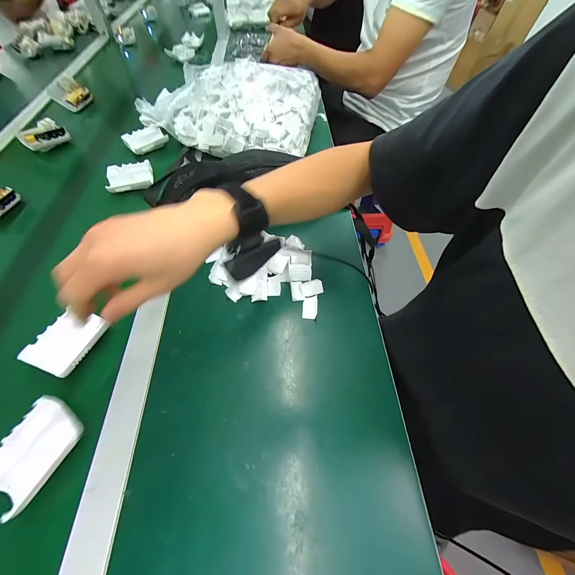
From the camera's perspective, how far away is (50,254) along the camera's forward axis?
1.522ft

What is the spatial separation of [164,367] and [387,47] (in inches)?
34.37

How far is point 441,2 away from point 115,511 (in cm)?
103.8

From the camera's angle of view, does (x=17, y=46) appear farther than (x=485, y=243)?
Yes

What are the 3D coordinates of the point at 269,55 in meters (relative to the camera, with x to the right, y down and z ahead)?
(-0.052, -0.672, 0.724)

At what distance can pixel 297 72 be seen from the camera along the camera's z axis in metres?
0.574

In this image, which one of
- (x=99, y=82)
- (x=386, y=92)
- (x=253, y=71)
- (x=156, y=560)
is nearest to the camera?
(x=156, y=560)

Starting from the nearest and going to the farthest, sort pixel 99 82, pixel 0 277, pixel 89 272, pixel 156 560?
pixel 89 272
pixel 156 560
pixel 0 277
pixel 99 82

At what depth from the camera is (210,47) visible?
3.208ft

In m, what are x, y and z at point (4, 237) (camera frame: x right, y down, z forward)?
(-0.494, -0.088, 0.436)

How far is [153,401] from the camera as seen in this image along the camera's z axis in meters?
0.295

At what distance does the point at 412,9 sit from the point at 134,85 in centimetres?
101.3

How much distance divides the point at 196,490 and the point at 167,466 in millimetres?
40

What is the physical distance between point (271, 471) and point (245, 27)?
1.407 meters

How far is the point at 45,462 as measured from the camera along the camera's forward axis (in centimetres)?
24.4

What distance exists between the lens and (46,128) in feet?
1.808

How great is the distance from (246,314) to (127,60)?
3.806 feet

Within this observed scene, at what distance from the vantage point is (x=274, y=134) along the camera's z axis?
0.488 meters

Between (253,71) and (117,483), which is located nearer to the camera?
(117,483)

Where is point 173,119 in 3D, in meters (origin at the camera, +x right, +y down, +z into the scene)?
(-0.257, -0.381, 0.566)

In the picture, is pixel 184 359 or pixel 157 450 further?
pixel 184 359

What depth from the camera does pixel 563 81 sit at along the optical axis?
0.141 m

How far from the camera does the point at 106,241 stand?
0.629 ft
